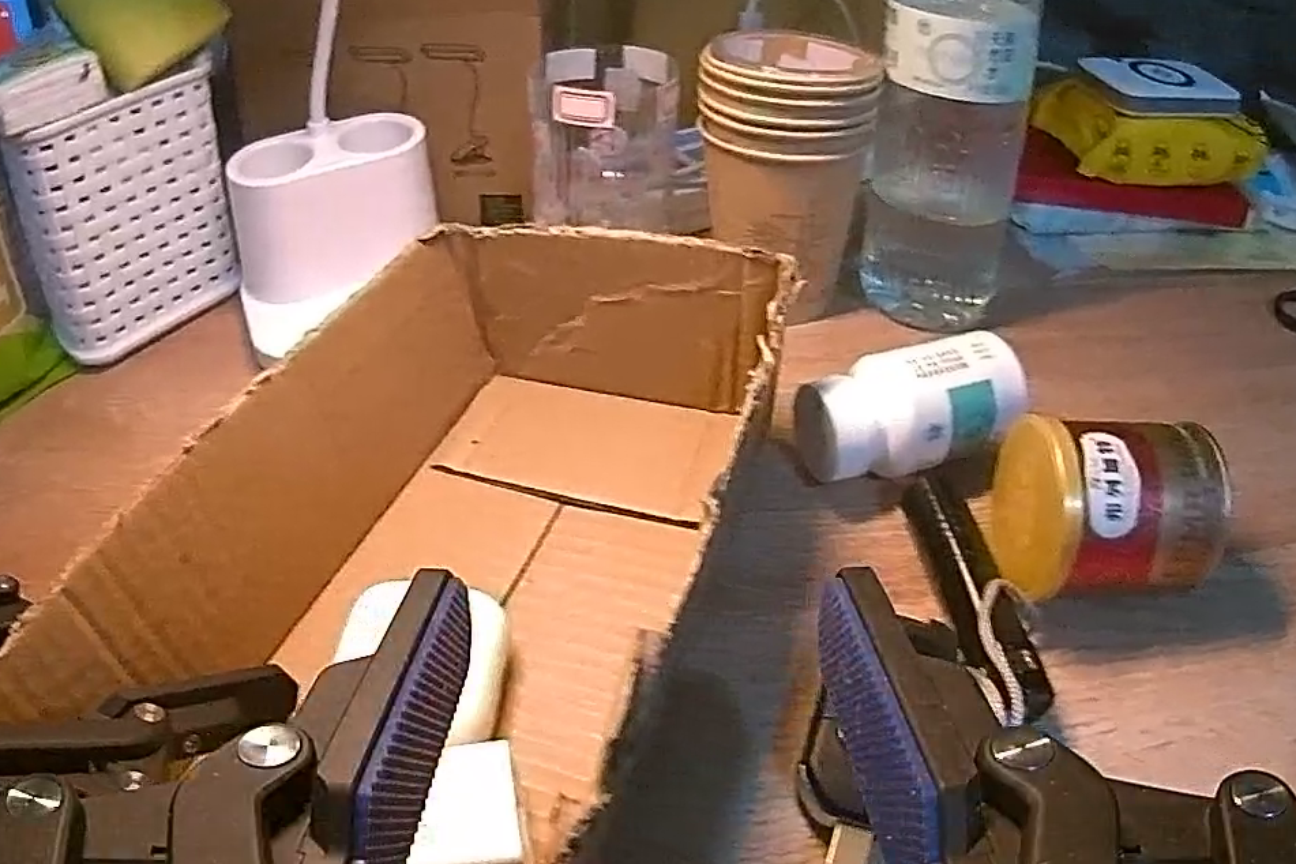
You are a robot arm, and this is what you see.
The open cardboard box at (330, 457) should sit in the middle of the final image. Adding canvas is not allowed, only trimming: which side, left or right?

right

Camera's view: is leftward or rightward the way to push the yellow-lidded jar so it ends up touching the white pill bottle at (909, 409)?

leftward

Which of the yellow-lidded jar or the white pill bottle at (909, 409) does not have the other one to its right, from the camera's view?

the yellow-lidded jar

Which side of the open cardboard box at (330, 457) would you tap to send it toward the middle of the picture, right or left?

left

